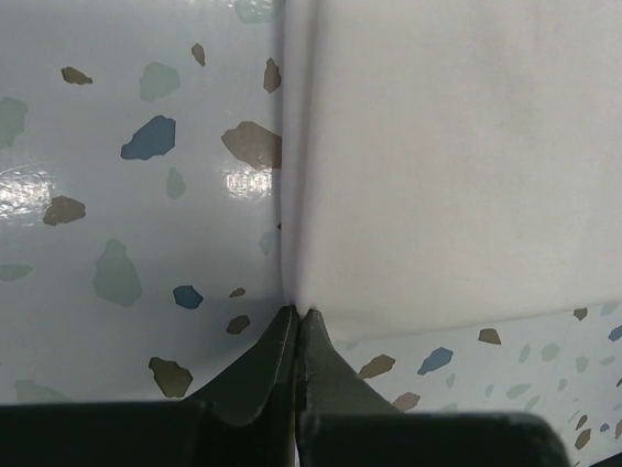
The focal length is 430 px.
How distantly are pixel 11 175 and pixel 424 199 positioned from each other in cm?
12.1

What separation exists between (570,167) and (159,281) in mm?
162

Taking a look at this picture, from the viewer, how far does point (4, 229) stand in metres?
0.110

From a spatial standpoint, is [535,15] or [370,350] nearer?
[535,15]

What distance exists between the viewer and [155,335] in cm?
13.6

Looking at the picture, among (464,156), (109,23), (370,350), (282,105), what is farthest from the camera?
(370,350)

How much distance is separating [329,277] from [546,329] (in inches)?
5.38

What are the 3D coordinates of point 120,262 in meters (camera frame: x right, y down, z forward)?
(-0.054, 0.008, 0.123)

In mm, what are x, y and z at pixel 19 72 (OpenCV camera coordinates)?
(-66, -37, 99)

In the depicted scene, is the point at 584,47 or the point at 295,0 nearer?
the point at 295,0

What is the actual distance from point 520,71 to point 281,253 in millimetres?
103

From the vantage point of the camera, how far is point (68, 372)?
5.11 inches

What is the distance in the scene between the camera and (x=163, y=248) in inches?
4.97

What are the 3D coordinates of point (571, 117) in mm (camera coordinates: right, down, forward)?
(101, -45, 162)

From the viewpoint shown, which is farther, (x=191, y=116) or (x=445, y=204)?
(x=445, y=204)

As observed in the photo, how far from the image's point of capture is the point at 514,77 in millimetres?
146

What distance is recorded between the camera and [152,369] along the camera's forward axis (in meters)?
0.140

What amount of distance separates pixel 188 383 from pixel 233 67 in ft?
0.338

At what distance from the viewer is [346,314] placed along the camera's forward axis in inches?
6.08

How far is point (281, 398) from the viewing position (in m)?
0.077

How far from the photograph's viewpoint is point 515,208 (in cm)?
16.7

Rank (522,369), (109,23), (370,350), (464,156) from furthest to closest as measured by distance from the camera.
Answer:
1. (522,369)
2. (370,350)
3. (464,156)
4. (109,23)

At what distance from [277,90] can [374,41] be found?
32 mm
